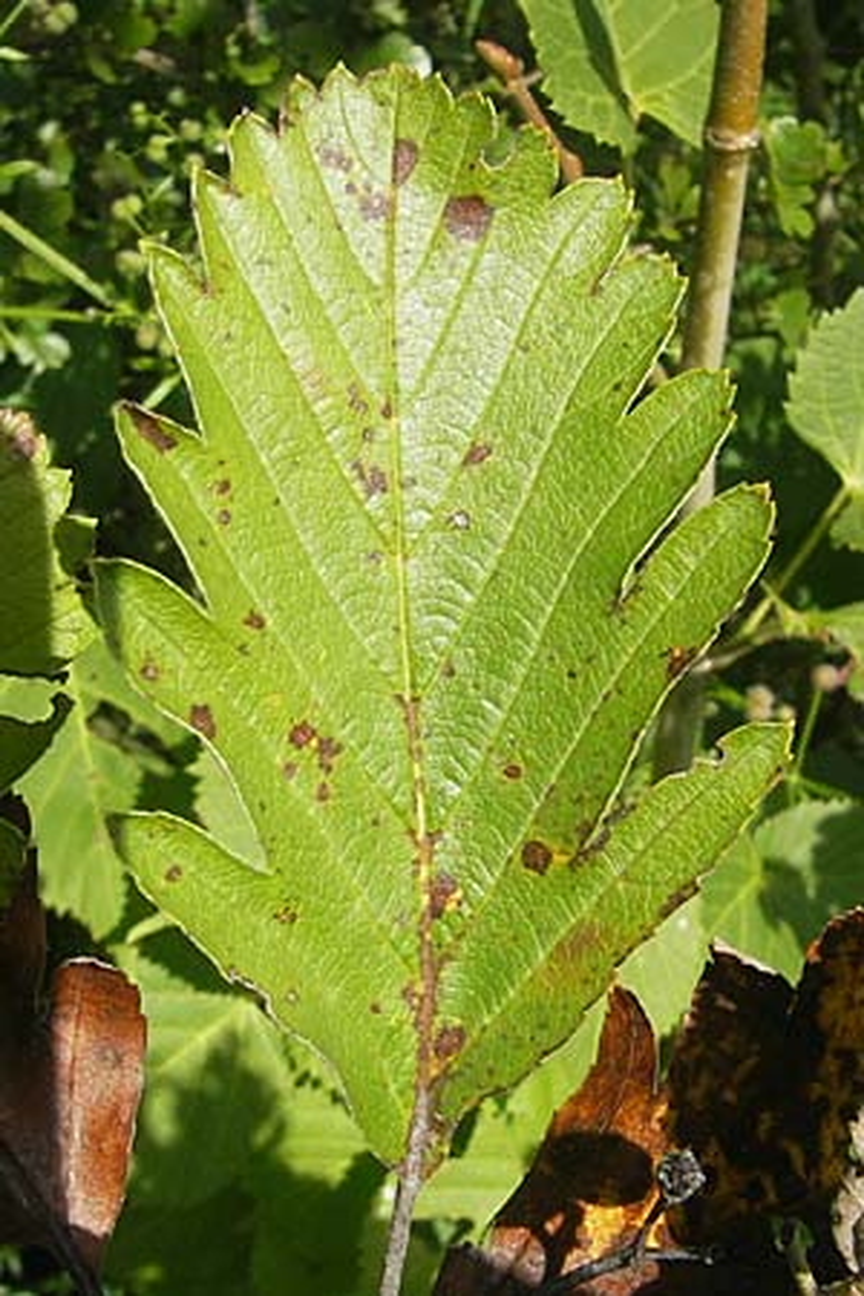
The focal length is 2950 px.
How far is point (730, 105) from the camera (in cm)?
28.8
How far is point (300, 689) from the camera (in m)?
0.224
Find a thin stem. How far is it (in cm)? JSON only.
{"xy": [793, 565], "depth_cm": 33.0}
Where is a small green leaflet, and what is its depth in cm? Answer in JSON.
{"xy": [427, 588], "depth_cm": 22.7}
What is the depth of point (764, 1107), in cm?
21.0
